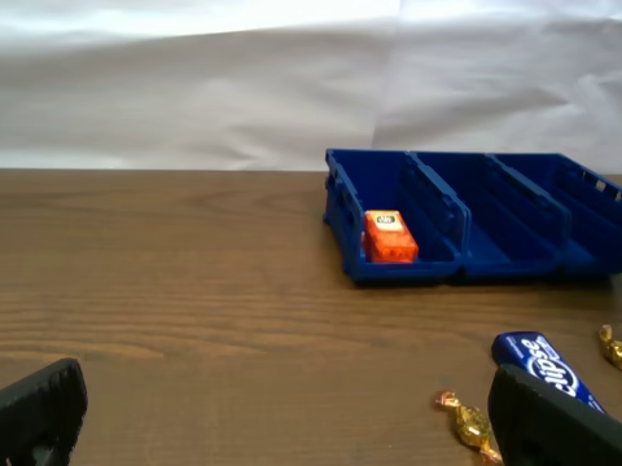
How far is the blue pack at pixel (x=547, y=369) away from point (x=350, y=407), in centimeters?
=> 14.3cm
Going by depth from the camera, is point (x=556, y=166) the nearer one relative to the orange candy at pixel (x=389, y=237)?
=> no
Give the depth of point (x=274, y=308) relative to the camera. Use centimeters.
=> 37.1cm
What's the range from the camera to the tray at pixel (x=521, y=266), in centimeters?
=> 41.3cm
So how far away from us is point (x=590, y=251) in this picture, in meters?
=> 0.486m
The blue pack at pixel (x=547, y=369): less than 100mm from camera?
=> no
